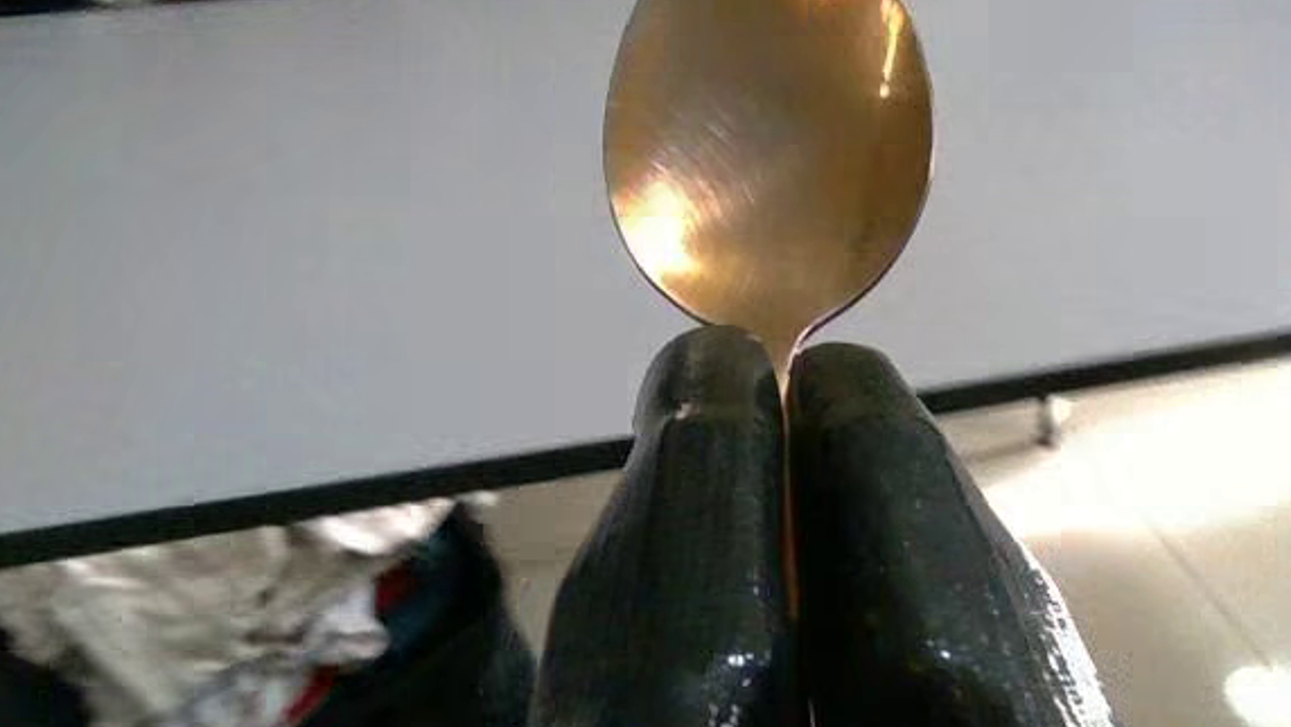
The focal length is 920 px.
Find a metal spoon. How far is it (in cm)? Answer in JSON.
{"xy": [768, 116], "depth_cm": 11.9}
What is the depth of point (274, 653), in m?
0.711
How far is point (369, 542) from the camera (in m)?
0.756
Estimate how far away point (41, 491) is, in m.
0.264
